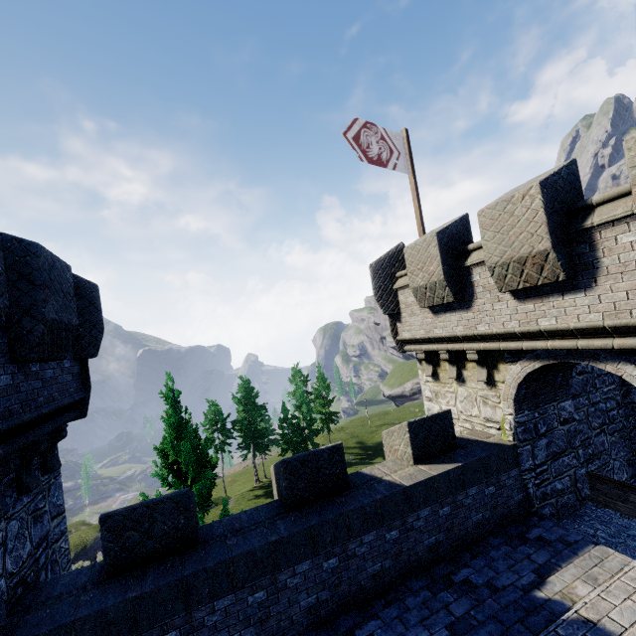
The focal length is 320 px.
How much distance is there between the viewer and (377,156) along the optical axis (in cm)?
976

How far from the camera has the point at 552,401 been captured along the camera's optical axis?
814 centimetres

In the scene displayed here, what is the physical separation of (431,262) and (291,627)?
26.1 feet

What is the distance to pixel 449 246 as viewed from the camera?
805cm

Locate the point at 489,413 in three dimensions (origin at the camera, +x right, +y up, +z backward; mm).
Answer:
(4502, -2519, -8352)

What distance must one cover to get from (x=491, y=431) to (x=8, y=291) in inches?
410

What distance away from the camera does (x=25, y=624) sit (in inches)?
171

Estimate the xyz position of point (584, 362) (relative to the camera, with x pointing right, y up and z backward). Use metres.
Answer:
(5.12, -0.85, -6.10)

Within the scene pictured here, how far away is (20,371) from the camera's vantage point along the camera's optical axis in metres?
4.89

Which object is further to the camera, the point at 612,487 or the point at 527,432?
the point at 612,487

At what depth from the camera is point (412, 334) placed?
33.0 ft

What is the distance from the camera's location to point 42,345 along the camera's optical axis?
4887mm

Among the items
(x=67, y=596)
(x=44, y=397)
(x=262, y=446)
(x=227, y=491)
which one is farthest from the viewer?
(x=227, y=491)

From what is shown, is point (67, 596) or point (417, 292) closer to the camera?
point (67, 596)

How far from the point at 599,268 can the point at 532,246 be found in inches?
41.7

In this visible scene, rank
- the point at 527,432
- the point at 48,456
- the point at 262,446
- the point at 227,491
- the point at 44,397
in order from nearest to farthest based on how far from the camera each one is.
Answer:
the point at 44,397 → the point at 48,456 → the point at 527,432 → the point at 262,446 → the point at 227,491

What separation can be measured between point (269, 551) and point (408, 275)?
7.20 metres

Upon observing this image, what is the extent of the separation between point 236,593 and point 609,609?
5123mm

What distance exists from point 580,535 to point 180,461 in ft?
37.5

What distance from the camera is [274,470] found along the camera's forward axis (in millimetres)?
6777

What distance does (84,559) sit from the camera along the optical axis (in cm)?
3228

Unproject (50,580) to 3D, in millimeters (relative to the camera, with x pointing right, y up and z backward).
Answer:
(-4362, -4281, -5180)

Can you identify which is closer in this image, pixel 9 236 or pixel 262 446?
pixel 9 236
